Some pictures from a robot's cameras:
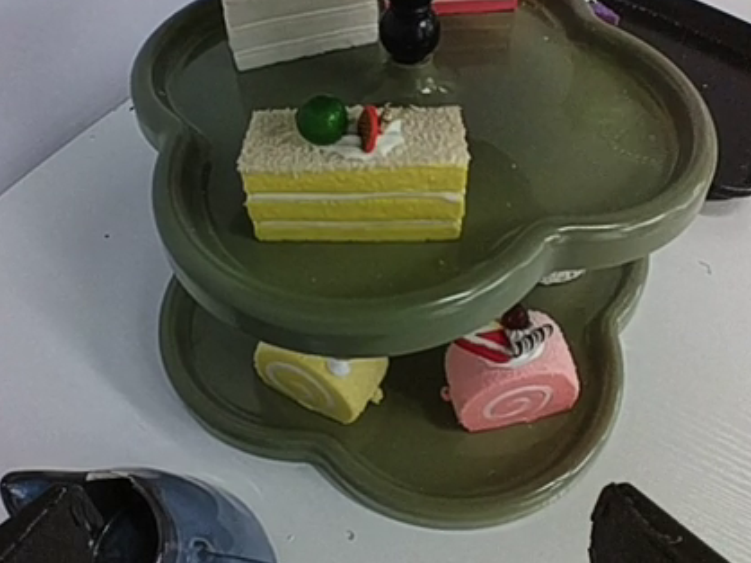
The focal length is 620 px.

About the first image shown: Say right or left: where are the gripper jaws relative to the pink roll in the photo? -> Left
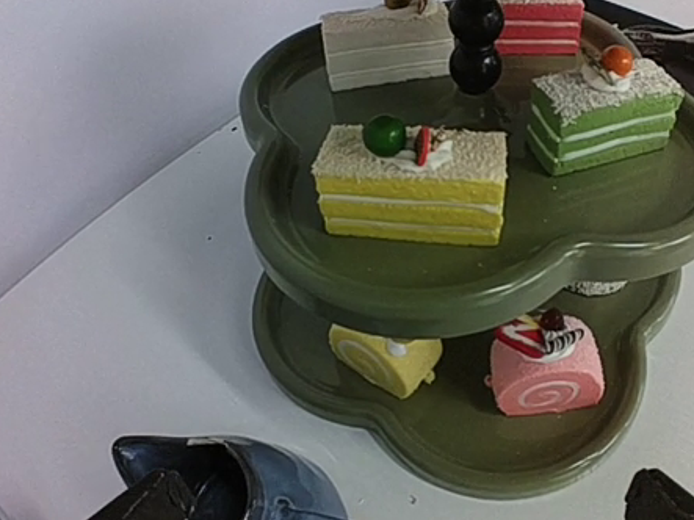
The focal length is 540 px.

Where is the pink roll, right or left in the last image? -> Right
